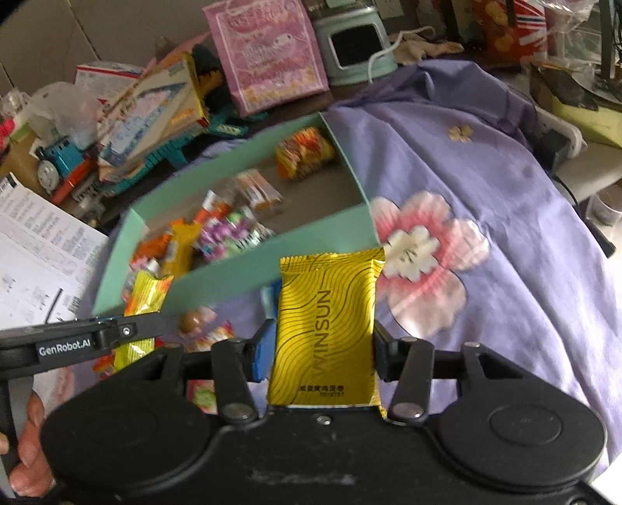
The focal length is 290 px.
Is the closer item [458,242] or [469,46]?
[458,242]

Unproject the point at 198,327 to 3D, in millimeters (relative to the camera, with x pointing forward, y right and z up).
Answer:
(292, -136, -78)

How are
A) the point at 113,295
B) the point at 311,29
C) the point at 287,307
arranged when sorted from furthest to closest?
the point at 311,29
the point at 113,295
the point at 287,307

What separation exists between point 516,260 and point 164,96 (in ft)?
2.39

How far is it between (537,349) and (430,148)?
28.8cm

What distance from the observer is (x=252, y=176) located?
1.280 feet

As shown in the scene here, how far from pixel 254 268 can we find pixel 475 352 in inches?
9.14

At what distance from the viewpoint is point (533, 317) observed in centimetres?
18.9

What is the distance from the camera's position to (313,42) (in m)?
0.50

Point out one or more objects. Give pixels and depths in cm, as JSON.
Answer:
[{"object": "gold WINSUN pack", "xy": [326, 330], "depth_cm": 13.5}, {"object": "purple flowered cloth", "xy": [485, 186], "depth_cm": 29.1}]

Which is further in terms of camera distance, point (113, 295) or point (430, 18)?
point (430, 18)

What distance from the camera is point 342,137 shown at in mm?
424

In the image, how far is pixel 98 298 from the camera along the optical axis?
0.32 metres

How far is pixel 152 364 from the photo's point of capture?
7.5 centimetres

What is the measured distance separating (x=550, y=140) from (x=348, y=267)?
1.265 ft

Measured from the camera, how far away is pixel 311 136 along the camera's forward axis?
14.65 inches

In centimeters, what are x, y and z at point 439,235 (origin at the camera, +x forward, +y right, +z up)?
(27.0, 11.7, 2.1)

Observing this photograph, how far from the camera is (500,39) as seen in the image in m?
0.43
